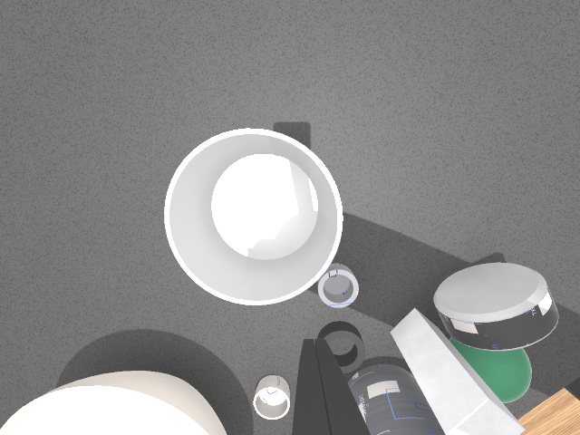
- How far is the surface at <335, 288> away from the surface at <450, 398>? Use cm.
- 13 cm.
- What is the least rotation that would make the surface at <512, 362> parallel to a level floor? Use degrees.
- 36 deg.
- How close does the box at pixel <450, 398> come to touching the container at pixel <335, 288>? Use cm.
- 6 cm.
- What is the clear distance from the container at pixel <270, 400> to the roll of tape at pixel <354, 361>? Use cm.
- 5 cm.
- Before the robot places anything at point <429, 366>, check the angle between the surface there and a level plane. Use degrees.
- 90 deg.
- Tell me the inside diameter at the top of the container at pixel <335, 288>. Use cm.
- 3 cm.
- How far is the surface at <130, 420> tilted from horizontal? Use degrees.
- 0 deg.
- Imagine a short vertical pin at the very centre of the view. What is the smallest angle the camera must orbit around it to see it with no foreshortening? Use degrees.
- 80 deg.
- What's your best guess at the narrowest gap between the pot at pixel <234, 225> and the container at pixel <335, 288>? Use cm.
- 3 cm.
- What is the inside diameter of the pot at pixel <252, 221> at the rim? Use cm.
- 13 cm.
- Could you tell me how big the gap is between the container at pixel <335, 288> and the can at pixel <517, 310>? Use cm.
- 7 cm.
